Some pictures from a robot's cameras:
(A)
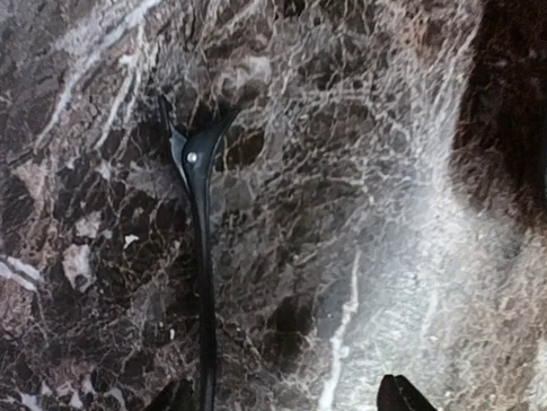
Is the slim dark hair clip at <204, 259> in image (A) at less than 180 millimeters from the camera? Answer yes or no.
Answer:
Yes
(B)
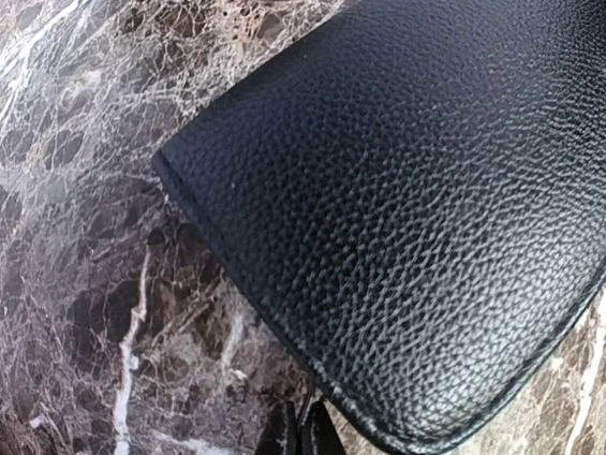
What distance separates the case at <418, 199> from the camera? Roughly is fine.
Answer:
Approximately 79 millimeters
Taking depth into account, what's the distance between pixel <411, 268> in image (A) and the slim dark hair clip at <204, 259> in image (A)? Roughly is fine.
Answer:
Approximately 73 millimeters
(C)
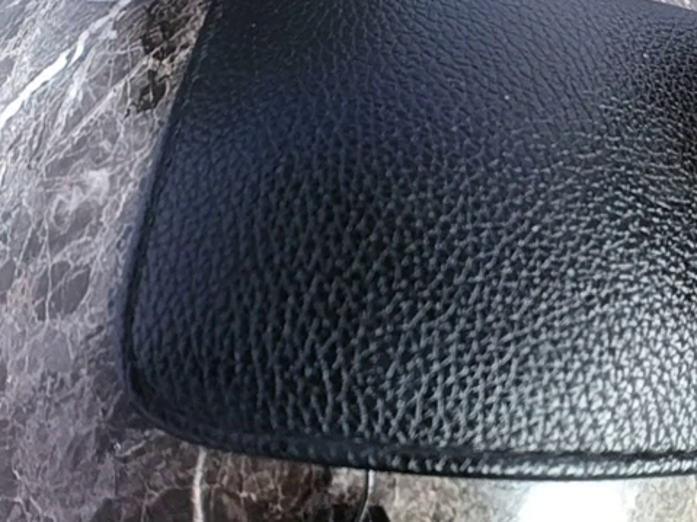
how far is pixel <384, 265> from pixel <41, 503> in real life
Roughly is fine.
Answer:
Approximately 109 millimeters
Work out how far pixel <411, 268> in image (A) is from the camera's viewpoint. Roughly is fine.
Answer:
Approximately 134 millimeters
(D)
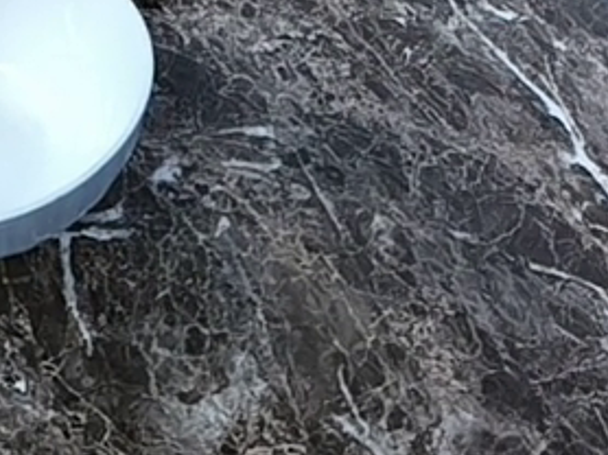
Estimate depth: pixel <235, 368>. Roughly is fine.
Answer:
Approximately 257 millimeters
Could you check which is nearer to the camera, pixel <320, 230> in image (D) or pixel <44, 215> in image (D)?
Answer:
Pixel <44, 215> in image (D)
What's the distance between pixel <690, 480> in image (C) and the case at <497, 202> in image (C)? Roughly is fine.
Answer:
Approximately 85 millimeters
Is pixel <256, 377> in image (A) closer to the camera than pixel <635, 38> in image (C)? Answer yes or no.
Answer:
No
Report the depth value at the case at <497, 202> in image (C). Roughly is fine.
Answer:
Approximately 72 millimeters
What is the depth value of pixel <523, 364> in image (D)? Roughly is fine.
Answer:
Approximately 294 millimeters
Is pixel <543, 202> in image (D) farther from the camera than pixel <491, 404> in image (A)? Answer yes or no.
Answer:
Yes
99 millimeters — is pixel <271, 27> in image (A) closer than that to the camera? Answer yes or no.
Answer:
No
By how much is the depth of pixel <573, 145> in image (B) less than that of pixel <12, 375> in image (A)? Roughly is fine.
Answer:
43 millimeters
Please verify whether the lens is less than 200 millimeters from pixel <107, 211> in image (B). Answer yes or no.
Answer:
Yes
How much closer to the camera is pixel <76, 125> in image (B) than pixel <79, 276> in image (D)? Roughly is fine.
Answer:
141 millimeters
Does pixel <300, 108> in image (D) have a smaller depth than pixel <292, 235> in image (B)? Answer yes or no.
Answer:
No
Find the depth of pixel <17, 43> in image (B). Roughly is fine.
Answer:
Approximately 120 millimeters
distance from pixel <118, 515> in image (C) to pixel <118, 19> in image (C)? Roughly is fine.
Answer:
Approximately 138 millimeters
